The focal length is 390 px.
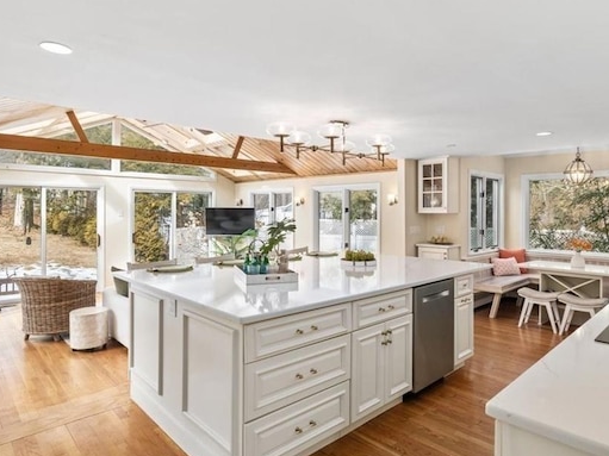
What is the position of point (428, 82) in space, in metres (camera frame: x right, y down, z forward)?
(0.84, -0.99, 2.60)

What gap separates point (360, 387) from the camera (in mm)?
2564

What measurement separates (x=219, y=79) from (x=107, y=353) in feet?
10.6

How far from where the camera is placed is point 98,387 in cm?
334

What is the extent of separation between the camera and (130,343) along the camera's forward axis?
310 centimetres

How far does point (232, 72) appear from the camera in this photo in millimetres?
2433

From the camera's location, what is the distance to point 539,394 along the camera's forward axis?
3.62 feet

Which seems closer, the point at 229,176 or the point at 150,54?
the point at 150,54

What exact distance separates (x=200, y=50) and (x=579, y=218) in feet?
21.8

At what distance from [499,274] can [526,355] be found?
2301mm

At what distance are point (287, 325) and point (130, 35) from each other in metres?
1.70

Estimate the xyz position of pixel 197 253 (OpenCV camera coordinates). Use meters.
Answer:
(-2.55, 0.59, 9.26)

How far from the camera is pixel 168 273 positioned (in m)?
3.15

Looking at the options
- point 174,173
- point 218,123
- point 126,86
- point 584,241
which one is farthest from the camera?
point 174,173

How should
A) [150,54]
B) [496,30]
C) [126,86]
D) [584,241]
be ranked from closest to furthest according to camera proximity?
[496,30] < [150,54] < [126,86] < [584,241]

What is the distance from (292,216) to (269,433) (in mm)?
6910

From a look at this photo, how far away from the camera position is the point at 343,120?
370cm

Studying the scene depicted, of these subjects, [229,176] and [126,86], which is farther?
[229,176]

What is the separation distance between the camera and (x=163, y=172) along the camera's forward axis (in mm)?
8454

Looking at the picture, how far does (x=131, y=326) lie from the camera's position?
3.07 metres

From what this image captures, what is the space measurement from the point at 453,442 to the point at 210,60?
2804 millimetres

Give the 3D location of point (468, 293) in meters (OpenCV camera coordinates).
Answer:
(1.52, 0.60, 3.57)

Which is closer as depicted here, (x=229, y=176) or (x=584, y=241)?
(x=584, y=241)
